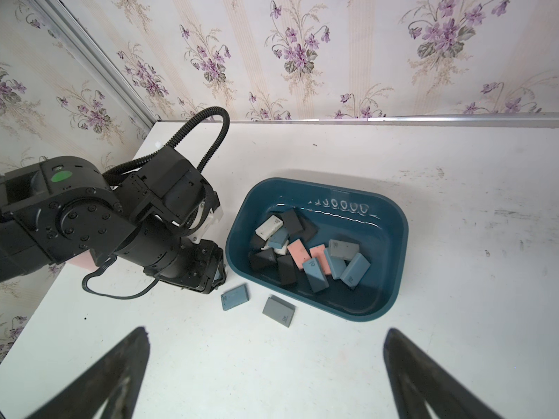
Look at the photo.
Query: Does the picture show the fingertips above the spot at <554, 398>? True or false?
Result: true
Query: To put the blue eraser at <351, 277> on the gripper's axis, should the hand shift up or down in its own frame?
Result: down
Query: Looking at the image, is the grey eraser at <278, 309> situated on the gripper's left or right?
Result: right
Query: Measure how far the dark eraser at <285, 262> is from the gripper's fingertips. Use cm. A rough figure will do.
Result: 29 cm
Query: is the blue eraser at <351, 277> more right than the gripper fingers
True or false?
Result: true
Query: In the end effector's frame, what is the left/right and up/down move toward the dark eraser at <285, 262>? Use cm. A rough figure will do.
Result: right 4 cm, down 16 cm
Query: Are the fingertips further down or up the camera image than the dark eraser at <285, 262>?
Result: down
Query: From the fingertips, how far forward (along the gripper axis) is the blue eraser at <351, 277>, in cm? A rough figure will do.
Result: 20 cm
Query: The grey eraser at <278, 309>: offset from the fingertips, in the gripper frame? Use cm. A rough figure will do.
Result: right 2 cm, down 20 cm, forward 19 cm
